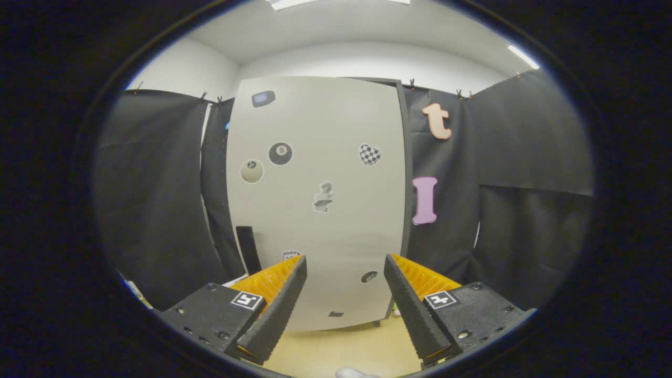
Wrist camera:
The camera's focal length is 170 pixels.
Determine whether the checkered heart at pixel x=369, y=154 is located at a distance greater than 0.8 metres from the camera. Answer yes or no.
No.
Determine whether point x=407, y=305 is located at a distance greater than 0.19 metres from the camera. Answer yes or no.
No.
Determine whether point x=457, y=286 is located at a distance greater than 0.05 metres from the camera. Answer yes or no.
Yes.
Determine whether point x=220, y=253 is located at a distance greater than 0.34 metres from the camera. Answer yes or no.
Yes.
